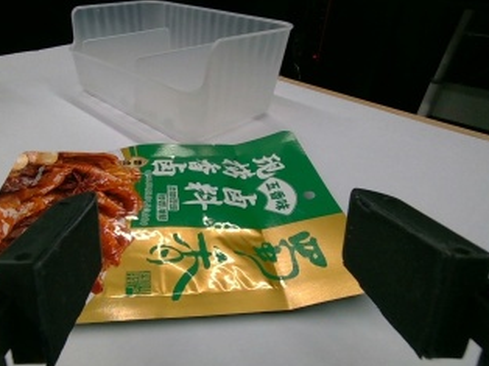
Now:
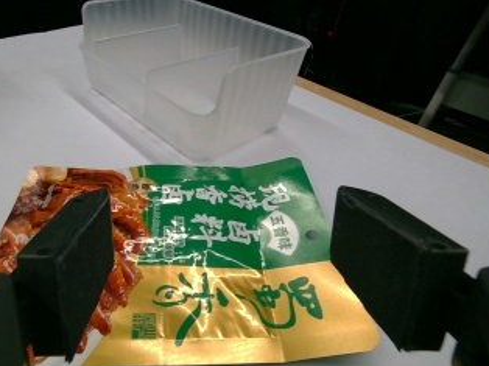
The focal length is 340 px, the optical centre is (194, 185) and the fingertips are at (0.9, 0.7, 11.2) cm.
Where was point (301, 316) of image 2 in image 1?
[304, 267]
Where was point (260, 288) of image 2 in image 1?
[260, 245]
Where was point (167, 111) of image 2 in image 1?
[157, 95]
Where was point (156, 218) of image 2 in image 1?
[149, 188]
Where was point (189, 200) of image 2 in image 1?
[182, 171]
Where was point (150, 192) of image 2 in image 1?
[142, 166]
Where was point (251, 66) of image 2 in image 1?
[237, 41]
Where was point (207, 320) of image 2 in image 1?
[206, 275]
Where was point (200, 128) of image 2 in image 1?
[189, 107]
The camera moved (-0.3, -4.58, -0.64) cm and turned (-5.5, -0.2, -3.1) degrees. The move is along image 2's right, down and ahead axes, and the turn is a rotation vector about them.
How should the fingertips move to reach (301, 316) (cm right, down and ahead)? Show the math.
Match in image 1: (304, 267)
Lens distortion: small
Corrected for the turn = (304, 267) rotated by (5.5, 0.2, 3.1) degrees = (300, 239)
Parallax in y = 239 - 316 = -77 px
Pixels from centre = 239 - 185 = 54 px
Depth = (focal length · move down - pixels from centre · move ahead) / parallax = (340 · (-4.58) - 54 · (-0.64)) / (-77) = (-1557.2 - (-34.56)) / (-77) = -1522.64 / (-77) = 19.8 cm
Right of the camera = (x - centre x) · depth / focal length = (301 - 194) · 19.8 / 340 = 6.2 cm
Down from the camera = (y - centre y) · depth / focal length = (316 - 185) · 19.8 / 340 = 7.6 cm
From the fingertips = (right, down, depth) - fingertips = (6.2, 7.6, 19.8) - (0.9, 0.7, 11.2) = (5.3, 6.9, 8.6) cm
Between the fingers? no
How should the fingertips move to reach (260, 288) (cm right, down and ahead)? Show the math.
Match in image 1: (260, 245)
Lens distortion: small
Corrected for the turn = (260, 245) rotated by (5.5, 0.2, 3.1) degrees = (258, 215)
Parallax in y = 215 - 288 = -73 px
Pixels from centre = 215 - 185 = 30 px
Depth = (focal length · move down - pixels from centre · move ahead) / parallax = (340 · (-4.58) - 30 · (-0.64)) / (-73) = (-1557.2 - (-19.2)) / (-73) = -1538 / (-73) = 21.1 cm
Right of the camera = (x - centre x) · depth / focal length = (260 - 194) · 21.1 / 340 = 4.1 cm
Down from the camera = (y - centre y) · depth / focal length = (288 - 185) · 21.1 / 340 = 6.4 cm
From the fingertips = (right, down, depth) - fingertips = (4.1, 6.4, 21.1) - (0.9, 0.7, 11.2) = (3.2, 5.7, 9.9) cm
Between the fingers? no
